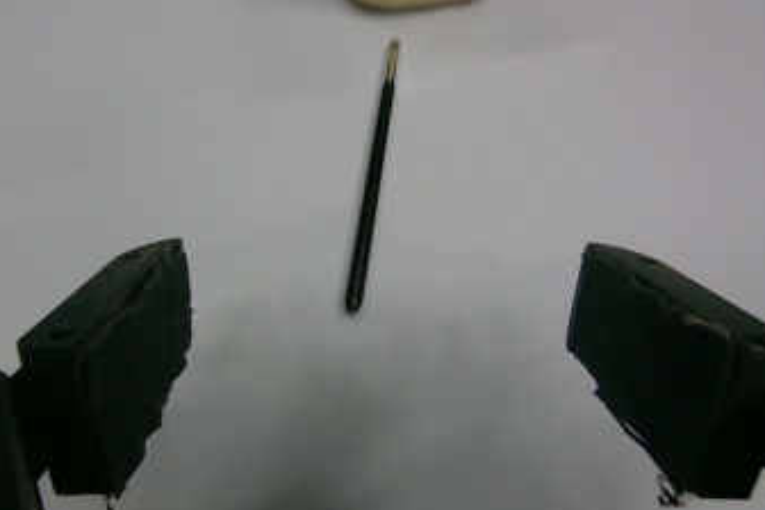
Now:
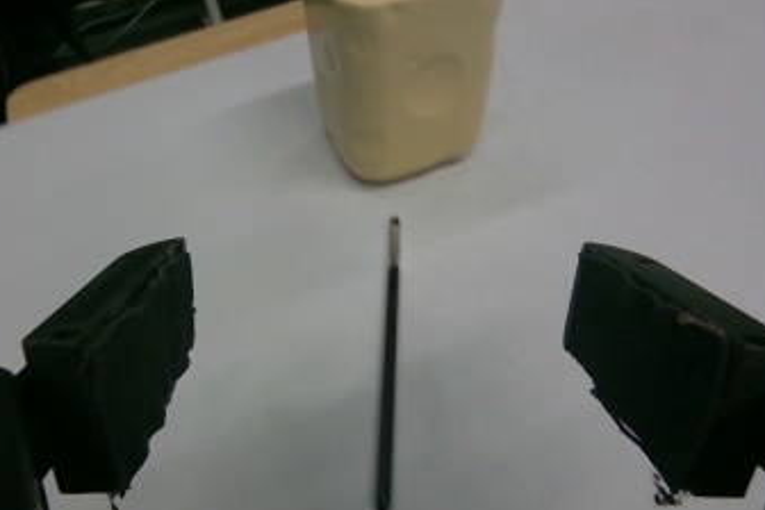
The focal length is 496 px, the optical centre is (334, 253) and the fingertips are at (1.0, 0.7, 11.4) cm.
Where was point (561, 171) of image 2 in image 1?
[581, 27]
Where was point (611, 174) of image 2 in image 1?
[635, 35]
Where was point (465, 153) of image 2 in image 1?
out of view
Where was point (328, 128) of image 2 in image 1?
out of view
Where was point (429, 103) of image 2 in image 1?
out of view
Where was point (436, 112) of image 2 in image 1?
out of view
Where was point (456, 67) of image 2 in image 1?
out of view
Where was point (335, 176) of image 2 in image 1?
[333, 2]
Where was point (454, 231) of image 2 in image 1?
[459, 62]
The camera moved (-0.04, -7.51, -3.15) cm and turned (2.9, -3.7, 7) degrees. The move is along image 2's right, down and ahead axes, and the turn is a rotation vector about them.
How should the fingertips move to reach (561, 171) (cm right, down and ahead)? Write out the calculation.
In image 1: (581, 27)
Lens distortion: small
Without the rotation = (581, 27) rotated by (-2.9, 3.7, -7) degrees = (587, 19)
Disparity in y = 19 - 171 = -152 px
Pixels from centre = 19 - 253 = -234 px
Depth = (focal length × move down - pixels from centre × move ahead) / disparity = (496 × (-7.51) - (-234) × (-3.15)) / (-152) = (-3724.96 - 737.1) / (-152) = -4462.06 / (-152) = 29.4 cm
Right of the camera = (x - centre x) × depth / focal length = (561 - 334) × 29.4 / 496 = 13.5 cm
Down from the camera = (y - centre y) × depth / focal length = (171 - 253) × 29.4 / 496 = -4.9 cm
Offset = (right, down, depth) - fingertips = (13.5, -4.9, 29.4) - (1.0, 0.7, 11.4) = (12.5, -5.6, 18.0) cm
Would the fingertips close on that exact spot? no
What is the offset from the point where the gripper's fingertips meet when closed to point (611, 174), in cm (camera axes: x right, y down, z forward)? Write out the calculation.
In image 1: (635, 35)
Lens distortion: small
Without the rotation = (635, 35) rotated by (-2.9, 3.7, -7) degrees = (645, 19)
Disparity in y = 19 - 174 = -155 px
Pixels from centre = 19 - 253 = -234 px
Depth = (focal length × move down - pixels from centre × move ahead) / disparity = (496 × (-7.51) - (-234) × (-3.15)) / (-155) = (-3724.96 - 737.1) / (-155) = -4462.06 / (-155) = 28.8 cm
Right of the camera = (x - centre x) × depth / focal length = (611 - 334) × 28.8 / 496 = 16.1 cm
Down from the camera = (y - centre y) × depth / focal length = (174 - 253) × 28.8 / 496 = -4.6 cm
Offset = (right, down, depth) - fingertips = (16.1, -4.6, 28.8) - (1.0, 0.7, 11.4) = (15.1, -5.3, 17.4) cm
Would the fingertips close on that exact spot? no
